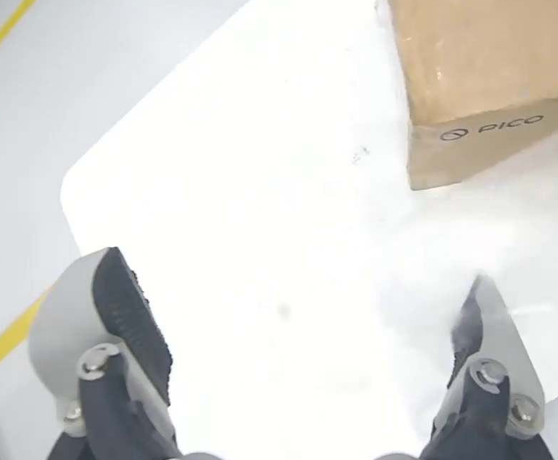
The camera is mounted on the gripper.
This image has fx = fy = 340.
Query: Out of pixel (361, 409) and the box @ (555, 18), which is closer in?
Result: the box @ (555, 18)
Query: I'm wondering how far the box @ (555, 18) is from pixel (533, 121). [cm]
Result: approx. 5.9 centimeters
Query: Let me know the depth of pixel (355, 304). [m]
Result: approx. 0.366 meters
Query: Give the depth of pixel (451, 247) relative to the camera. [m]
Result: approx. 0.341 meters
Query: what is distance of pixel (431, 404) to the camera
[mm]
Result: approx. 319 millimeters
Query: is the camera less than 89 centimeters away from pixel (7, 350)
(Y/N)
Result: N
